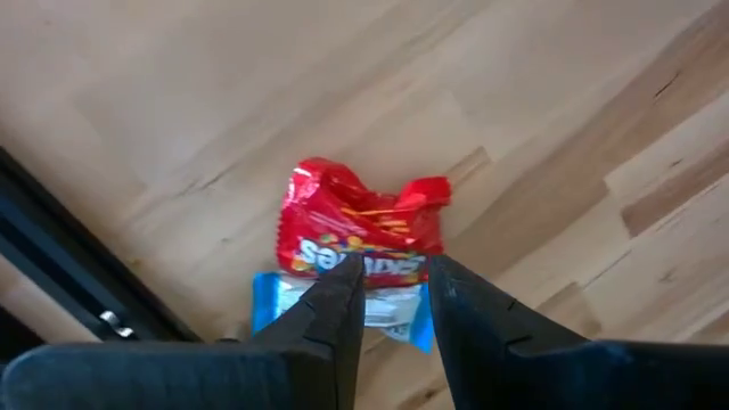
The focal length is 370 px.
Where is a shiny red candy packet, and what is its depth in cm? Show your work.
Pixel: (343, 220)
Endpoints: (282, 213), (440, 236)
Size in pixels = √((440 - 282)² + (236 - 213)²) = 160 px
True size ≈ 7.4 cm
Depth = focal length · true size / size in pixels = 370 · 7.4 / 160 = 17.1 cm
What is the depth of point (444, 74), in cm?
17.4
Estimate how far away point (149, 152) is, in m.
0.164
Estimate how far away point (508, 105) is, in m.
0.182
